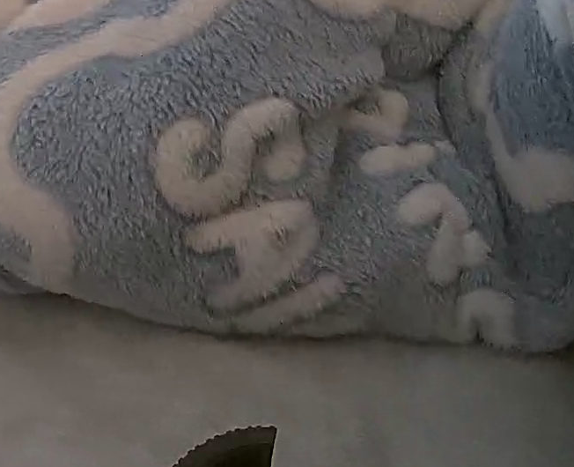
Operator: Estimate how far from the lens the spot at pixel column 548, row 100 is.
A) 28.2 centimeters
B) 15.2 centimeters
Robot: B
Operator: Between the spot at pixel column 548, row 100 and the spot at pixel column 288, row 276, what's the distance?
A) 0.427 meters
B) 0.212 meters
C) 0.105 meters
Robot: C
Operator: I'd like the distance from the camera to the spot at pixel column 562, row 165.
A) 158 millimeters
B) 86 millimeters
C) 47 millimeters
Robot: A
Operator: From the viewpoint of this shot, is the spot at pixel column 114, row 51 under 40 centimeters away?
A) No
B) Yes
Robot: B
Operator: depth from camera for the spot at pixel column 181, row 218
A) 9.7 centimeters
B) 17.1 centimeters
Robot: B
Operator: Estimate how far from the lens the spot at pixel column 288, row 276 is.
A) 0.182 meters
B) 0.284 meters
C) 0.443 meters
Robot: A
